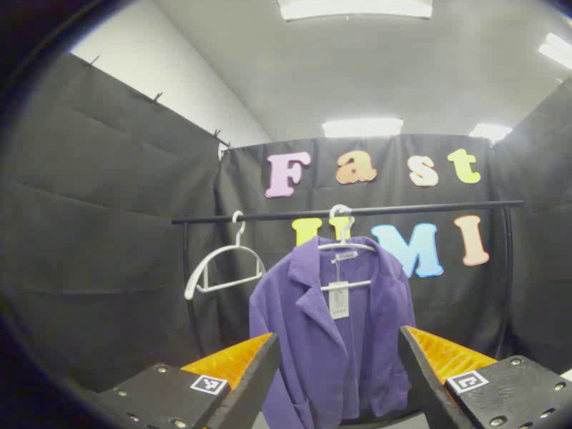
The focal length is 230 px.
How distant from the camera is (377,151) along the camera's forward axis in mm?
1211

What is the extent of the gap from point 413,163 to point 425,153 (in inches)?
4.10

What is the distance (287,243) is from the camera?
1.19 meters

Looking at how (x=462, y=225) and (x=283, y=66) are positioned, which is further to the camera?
(x=283, y=66)

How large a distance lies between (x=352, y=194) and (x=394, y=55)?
1.90 meters

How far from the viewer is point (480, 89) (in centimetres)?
154.8

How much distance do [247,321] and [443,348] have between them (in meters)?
1.19

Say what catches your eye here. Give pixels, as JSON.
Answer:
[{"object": "empty white hanger", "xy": [222, 264]}]

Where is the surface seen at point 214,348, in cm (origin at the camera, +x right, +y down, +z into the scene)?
(-42.6, 78.7, 97.6)

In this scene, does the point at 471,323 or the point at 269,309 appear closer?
the point at 269,309

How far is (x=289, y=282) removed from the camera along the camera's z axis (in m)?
0.41

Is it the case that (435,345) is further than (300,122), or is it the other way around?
(300,122)

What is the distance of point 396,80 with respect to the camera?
6.365 ft

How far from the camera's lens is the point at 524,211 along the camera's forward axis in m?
0.66

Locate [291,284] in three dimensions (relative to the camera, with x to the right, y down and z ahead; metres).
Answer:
(0.006, 0.149, 0.410)

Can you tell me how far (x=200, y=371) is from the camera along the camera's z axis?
82mm

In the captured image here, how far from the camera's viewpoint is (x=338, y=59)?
1.80 metres

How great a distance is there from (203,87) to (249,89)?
789 millimetres
